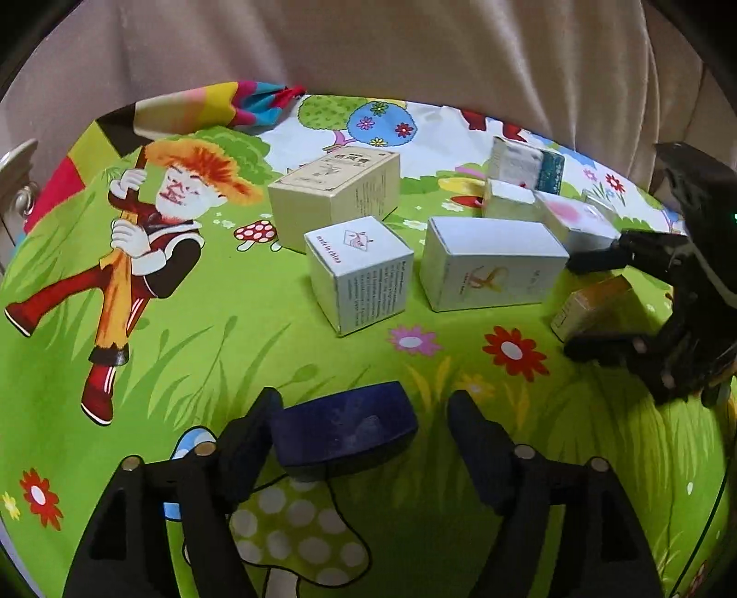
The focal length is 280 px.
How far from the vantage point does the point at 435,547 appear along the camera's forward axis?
0.266 feet

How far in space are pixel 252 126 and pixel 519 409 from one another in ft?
1.381

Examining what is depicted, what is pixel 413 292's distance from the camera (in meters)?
0.168

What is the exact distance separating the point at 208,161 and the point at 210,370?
0.220 meters

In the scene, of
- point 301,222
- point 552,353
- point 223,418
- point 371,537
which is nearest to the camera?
point 371,537

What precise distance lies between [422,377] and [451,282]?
0.051 meters

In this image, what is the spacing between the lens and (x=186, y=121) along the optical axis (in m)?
0.207

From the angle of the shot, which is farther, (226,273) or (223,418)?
(226,273)

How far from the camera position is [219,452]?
2.79 inches

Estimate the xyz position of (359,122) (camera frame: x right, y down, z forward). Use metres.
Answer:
(-0.007, -0.286, 0.347)

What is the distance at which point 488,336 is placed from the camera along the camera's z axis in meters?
0.148

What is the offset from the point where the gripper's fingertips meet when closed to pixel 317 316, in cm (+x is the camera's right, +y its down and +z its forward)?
(-2.5, -3.5, 2.5)

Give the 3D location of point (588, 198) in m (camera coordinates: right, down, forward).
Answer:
(0.241, -0.128, 0.214)

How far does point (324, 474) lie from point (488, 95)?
46.1 centimetres

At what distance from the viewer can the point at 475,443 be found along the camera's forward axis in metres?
0.080

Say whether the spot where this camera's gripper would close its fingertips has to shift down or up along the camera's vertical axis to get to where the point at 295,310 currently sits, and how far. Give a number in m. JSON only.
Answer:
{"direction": "up", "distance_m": 0.038}

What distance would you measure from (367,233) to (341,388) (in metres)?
0.076

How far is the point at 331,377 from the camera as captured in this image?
131 millimetres

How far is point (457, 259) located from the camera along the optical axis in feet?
0.427

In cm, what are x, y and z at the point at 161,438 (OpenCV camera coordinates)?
(-10.0, 6.0, 10.5)

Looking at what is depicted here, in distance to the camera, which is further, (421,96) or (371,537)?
(421,96)

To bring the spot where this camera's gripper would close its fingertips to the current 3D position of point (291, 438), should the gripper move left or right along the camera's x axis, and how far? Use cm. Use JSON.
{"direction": "left", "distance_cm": 2.4}

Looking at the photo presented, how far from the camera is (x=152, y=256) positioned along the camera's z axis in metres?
0.162

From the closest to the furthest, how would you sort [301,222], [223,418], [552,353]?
[223,418] < [552,353] < [301,222]

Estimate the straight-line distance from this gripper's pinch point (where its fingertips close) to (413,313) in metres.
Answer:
0.054

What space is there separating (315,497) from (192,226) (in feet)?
0.695
